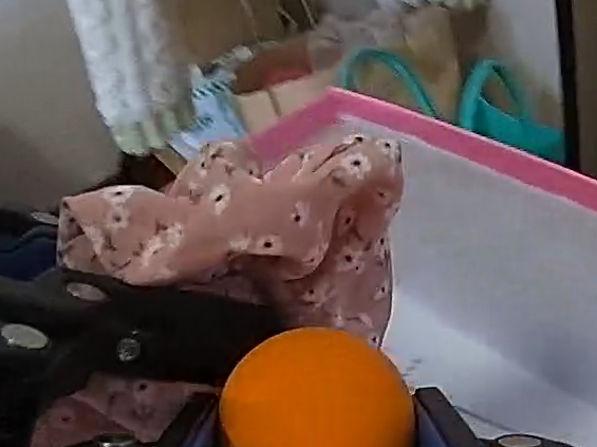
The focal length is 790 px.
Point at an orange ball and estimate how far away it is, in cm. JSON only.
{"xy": [314, 411], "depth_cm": 12.3}
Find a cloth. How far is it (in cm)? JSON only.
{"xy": [297, 235], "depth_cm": 15.0}
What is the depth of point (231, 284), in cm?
15.4
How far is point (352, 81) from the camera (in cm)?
100.9
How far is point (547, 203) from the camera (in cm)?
25.8
